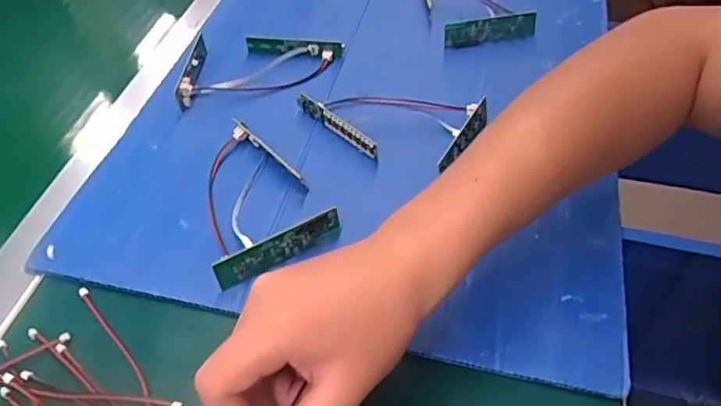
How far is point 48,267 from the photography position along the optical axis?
37.2 cm

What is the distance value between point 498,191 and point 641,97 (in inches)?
3.60

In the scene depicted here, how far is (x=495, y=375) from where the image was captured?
0.326 meters

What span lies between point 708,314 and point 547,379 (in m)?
0.447

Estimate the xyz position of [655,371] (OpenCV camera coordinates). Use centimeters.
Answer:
(37.5, 21.3, 75.5)

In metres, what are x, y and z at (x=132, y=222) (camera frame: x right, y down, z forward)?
(-0.151, 0.013, 0.395)

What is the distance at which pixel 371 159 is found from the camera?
429mm

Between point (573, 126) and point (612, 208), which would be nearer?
point (573, 126)

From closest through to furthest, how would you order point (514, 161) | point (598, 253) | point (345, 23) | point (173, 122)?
1. point (514, 161)
2. point (598, 253)
3. point (173, 122)
4. point (345, 23)

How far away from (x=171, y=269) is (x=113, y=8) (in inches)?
37.09

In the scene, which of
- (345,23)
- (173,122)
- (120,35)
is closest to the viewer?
(173,122)

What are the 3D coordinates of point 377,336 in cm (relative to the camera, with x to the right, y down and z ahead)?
(0.7, 5.8, 25.6)

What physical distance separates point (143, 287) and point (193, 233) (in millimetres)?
47

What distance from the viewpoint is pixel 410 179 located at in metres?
0.433

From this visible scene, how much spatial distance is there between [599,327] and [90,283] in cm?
30.2

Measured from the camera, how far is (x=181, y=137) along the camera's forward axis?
44.2cm

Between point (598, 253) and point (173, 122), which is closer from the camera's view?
point (598, 253)

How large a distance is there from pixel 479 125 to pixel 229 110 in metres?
0.188

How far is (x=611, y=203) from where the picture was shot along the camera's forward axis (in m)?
0.390

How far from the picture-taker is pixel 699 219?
26.29 inches

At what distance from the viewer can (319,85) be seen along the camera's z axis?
0.489 m

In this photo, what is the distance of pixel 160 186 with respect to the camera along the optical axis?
41.2cm
